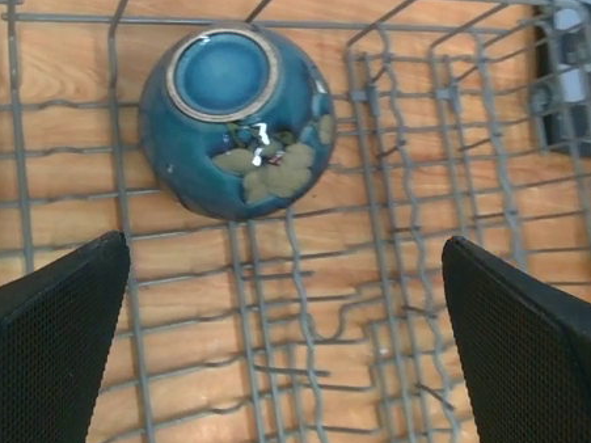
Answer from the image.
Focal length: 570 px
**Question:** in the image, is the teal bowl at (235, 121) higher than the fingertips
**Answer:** Yes.

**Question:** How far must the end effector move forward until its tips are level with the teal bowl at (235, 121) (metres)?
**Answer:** 0.124 m.

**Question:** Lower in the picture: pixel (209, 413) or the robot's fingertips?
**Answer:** Pixel (209, 413).

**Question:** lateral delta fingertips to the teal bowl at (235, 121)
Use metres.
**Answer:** Left 0.027 m.

